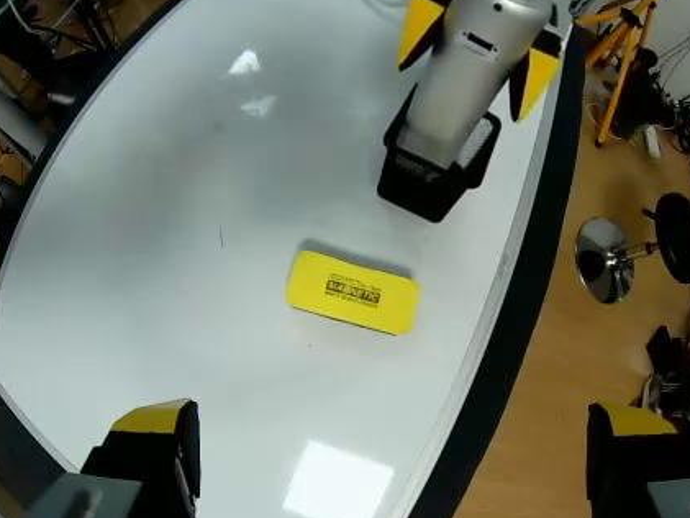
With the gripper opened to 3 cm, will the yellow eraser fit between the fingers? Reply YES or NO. NO
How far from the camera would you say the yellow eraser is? roughly 28.3 cm
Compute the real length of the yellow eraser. roughly 10.9 cm
